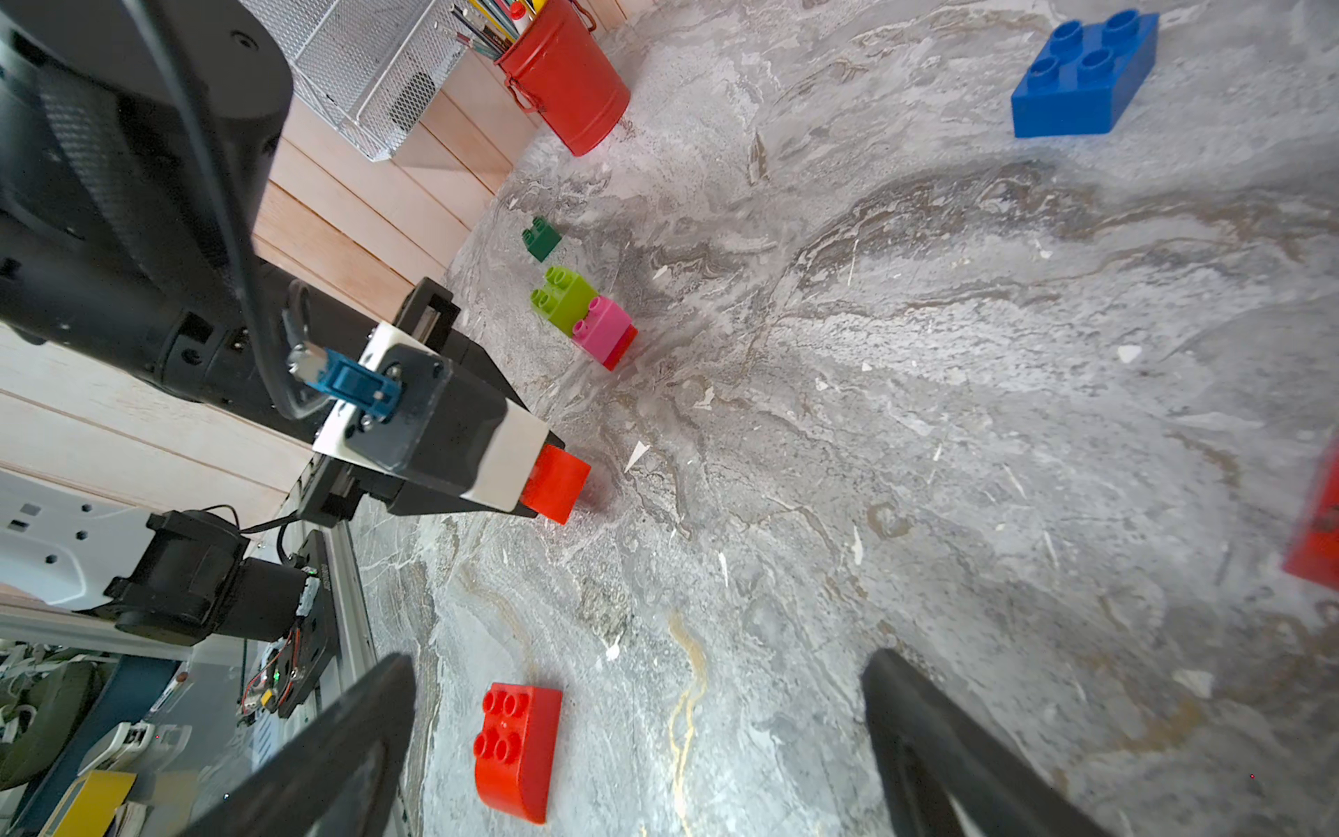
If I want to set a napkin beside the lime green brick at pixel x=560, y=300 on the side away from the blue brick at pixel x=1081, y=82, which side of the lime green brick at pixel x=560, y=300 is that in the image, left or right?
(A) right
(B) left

B

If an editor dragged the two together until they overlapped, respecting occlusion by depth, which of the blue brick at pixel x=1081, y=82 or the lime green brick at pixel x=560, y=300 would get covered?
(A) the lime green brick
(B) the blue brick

A

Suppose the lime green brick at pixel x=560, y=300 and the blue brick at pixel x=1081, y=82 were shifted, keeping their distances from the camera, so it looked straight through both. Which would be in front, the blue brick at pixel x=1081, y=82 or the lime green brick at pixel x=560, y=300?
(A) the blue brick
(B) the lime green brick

A

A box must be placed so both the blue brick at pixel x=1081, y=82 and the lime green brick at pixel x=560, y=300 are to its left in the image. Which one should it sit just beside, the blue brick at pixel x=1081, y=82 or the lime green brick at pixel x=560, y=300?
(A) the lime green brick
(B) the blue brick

B

